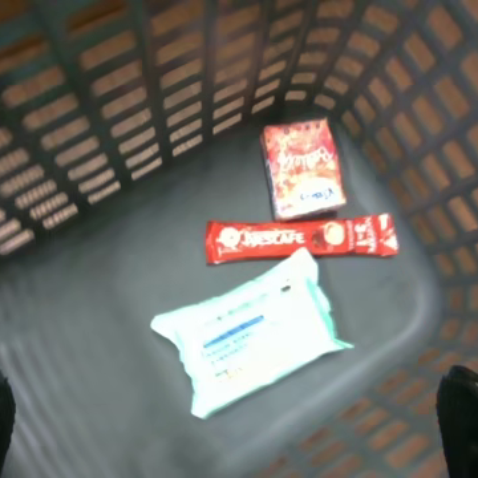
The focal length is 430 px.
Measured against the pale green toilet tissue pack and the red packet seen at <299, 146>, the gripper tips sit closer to the pale green toilet tissue pack.
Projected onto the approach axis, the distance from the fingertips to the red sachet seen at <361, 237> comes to 24 cm.
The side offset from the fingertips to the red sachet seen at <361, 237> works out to 11 cm right.
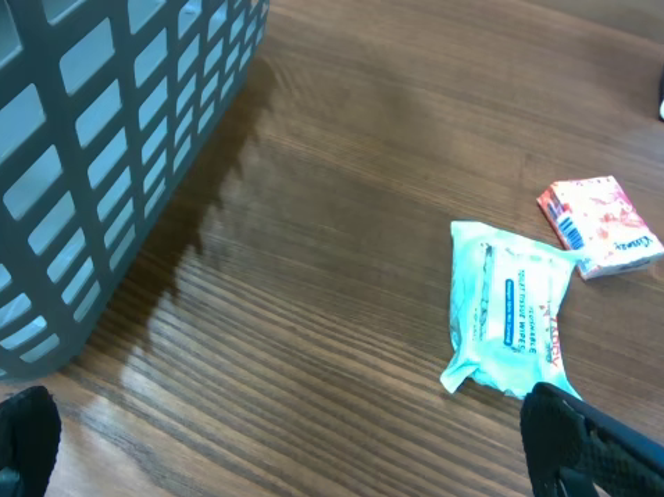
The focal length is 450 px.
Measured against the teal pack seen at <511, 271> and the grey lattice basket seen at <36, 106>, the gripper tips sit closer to the grey lattice basket.
